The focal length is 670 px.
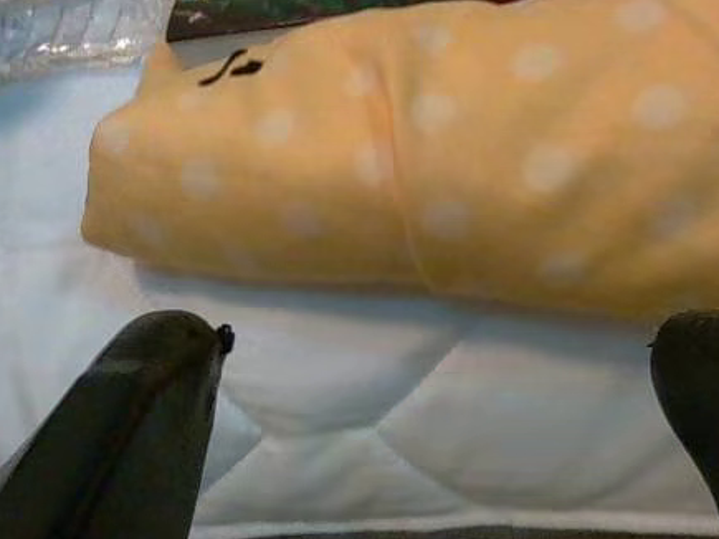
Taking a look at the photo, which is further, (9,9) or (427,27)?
(9,9)

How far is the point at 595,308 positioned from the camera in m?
0.166

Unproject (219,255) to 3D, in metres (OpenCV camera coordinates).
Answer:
(-0.040, -0.004, 0.195)

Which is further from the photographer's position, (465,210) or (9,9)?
(9,9)

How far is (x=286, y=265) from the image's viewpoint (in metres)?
0.189

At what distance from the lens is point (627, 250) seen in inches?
5.77

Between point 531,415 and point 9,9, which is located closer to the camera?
point 531,415

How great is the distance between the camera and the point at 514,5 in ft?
0.525

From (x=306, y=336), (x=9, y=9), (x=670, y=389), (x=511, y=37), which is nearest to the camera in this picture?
(x=670, y=389)

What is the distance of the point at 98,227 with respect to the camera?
0.200 meters

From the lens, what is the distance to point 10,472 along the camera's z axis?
0.209 ft

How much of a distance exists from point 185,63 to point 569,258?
14.0cm

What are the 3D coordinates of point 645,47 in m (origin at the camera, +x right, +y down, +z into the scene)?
(0.061, -0.048, 0.141)

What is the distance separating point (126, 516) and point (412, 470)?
14.4 cm

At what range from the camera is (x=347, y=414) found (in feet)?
0.650

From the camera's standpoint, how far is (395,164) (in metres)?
0.155

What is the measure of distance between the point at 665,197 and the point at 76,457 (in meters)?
0.122

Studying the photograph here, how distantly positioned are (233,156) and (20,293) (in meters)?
0.095

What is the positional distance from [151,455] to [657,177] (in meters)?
0.114

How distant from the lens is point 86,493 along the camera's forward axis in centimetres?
6.1

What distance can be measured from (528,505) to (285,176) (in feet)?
0.397

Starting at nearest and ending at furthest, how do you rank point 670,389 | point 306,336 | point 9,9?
point 670,389
point 306,336
point 9,9

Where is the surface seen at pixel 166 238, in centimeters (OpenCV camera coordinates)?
(-5.6, -0.9, 19.6)
